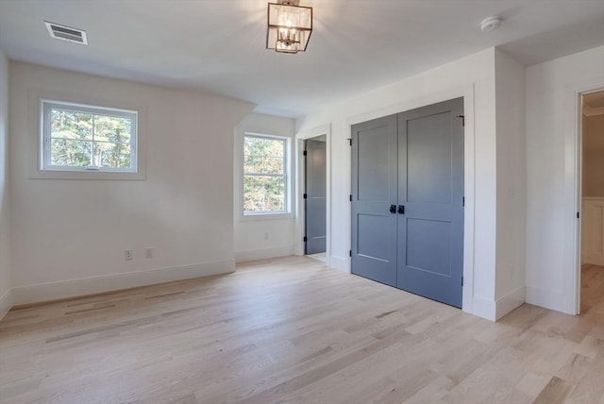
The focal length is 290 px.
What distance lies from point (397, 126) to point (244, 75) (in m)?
1.84

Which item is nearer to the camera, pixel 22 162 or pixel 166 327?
pixel 166 327

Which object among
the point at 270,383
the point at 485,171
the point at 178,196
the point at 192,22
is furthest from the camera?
the point at 178,196

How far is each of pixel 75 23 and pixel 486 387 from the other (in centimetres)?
377

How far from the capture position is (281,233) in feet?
17.1

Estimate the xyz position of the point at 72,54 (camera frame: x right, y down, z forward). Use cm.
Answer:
(-218, -140, 277)

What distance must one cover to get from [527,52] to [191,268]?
4.36 m

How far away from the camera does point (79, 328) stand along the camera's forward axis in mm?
2467

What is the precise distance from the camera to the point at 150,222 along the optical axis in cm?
363

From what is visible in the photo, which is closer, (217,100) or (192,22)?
(192,22)

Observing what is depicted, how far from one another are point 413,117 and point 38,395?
12.3 ft

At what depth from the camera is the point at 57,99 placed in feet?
10.2

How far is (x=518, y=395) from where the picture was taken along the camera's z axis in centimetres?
164

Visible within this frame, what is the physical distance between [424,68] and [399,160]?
989mm

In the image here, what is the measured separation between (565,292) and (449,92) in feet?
7.14

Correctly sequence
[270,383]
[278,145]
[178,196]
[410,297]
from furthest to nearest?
[278,145] > [178,196] > [410,297] > [270,383]

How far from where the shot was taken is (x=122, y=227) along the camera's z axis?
347 centimetres

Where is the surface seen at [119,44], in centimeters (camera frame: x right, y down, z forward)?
(-161, -138, 258)

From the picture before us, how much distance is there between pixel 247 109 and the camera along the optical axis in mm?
4305

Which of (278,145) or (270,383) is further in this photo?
(278,145)

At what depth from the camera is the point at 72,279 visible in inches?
126

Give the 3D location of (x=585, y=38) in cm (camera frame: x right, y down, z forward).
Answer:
(233, -134, 240)

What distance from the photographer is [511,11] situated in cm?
207
